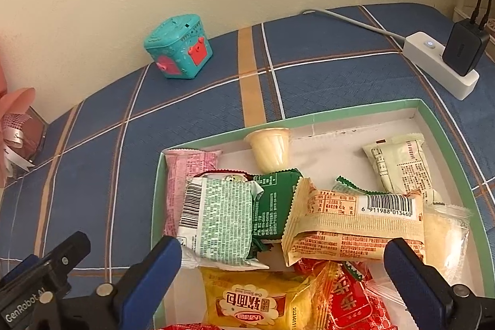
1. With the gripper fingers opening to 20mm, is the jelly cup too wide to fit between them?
yep
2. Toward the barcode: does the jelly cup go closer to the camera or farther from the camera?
closer
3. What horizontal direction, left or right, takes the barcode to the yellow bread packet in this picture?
left
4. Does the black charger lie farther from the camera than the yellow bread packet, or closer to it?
farther
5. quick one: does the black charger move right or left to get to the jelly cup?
left
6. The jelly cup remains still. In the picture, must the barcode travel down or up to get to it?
up
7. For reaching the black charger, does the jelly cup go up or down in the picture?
up
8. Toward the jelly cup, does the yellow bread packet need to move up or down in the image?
up
